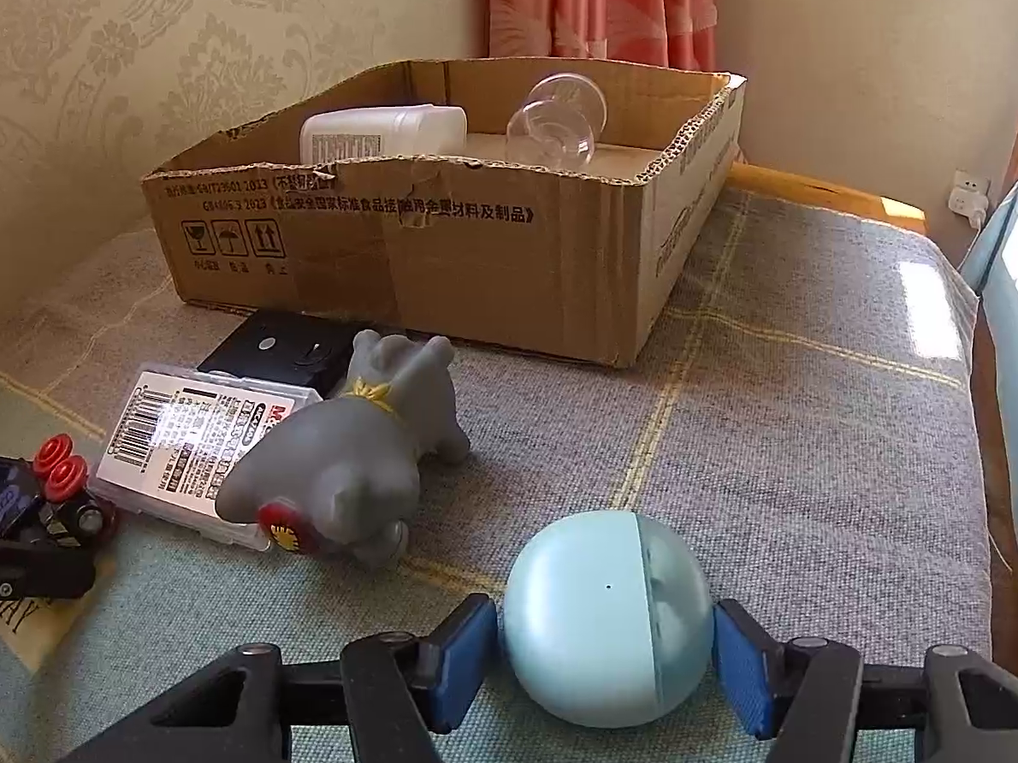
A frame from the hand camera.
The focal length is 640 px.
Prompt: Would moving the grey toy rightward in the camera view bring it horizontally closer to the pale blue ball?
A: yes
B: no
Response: A

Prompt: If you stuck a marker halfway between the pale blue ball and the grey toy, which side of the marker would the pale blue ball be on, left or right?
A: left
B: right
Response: B

